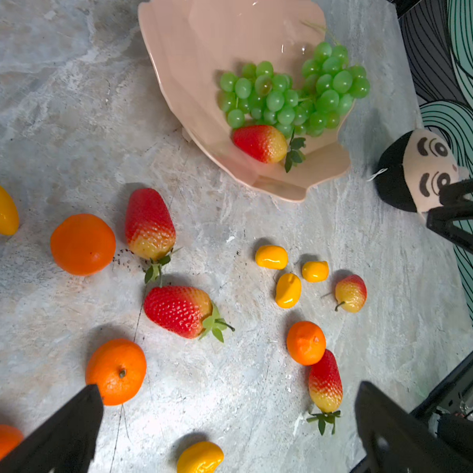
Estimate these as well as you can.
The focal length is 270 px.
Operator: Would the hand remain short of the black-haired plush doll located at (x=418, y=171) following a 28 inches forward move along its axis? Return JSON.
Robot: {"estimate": false}
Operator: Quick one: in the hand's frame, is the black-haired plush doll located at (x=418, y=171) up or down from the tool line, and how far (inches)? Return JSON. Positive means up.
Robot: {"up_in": 0.1}
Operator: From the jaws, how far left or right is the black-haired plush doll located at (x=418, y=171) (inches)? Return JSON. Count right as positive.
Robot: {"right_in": 10.5}
